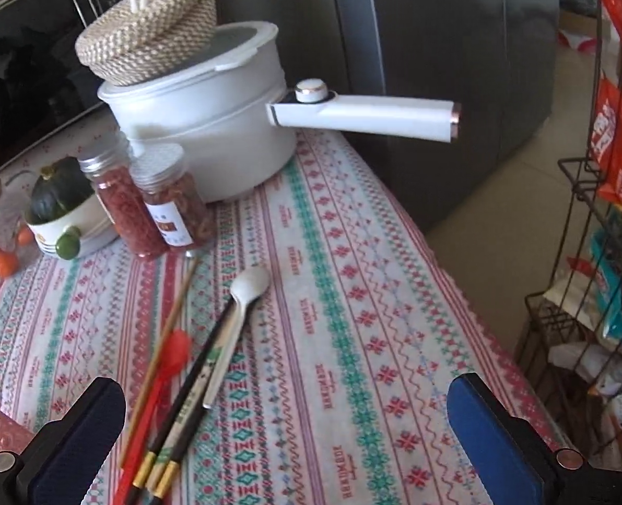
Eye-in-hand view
closer to viewer pixel (385, 432) vs pixel (257, 60):
Pixel (385, 432).
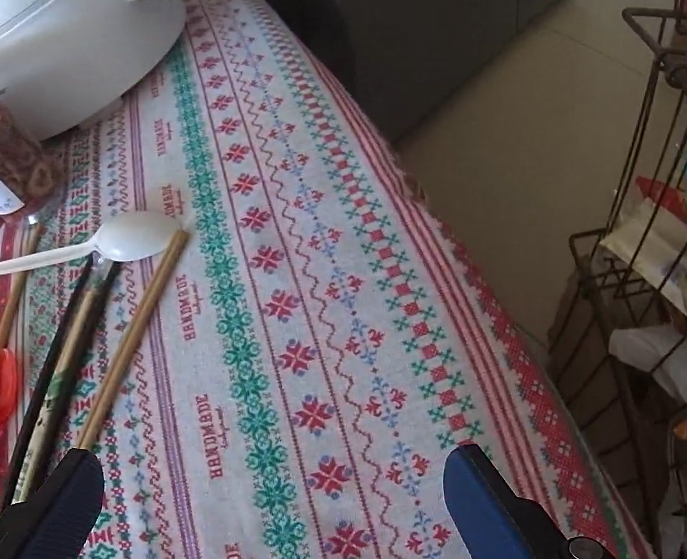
closer to viewer pixel (251, 89) vs pixel (426, 384):
Pixel (426, 384).
